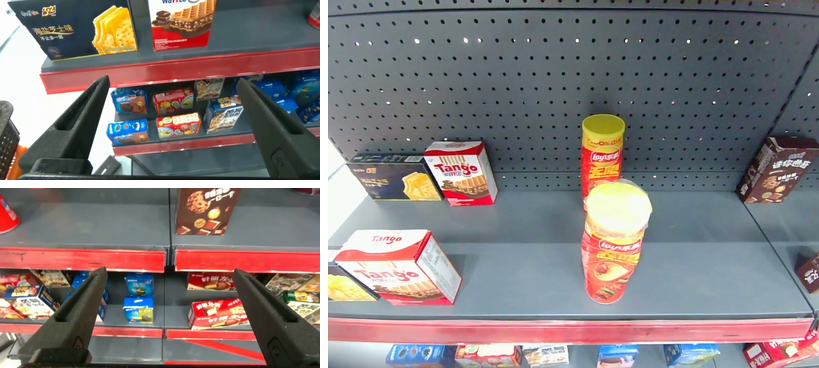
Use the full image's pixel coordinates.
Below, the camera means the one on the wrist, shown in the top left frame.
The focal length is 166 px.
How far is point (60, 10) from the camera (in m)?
0.23
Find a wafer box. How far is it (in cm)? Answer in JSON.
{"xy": [182, 22], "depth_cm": 24.8}
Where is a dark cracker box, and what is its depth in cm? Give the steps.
Position in the image: (85, 27)
Opposite edges: (28, 30), (134, 30)
Size in pixels = 134 - 28 = 106 px
Real size ~ 15.8 cm
Distance from the camera = focal length * real size / size in pixels = 166 * 15.8 / 106 = 24.7 cm
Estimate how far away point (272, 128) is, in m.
0.08
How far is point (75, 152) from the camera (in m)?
0.08
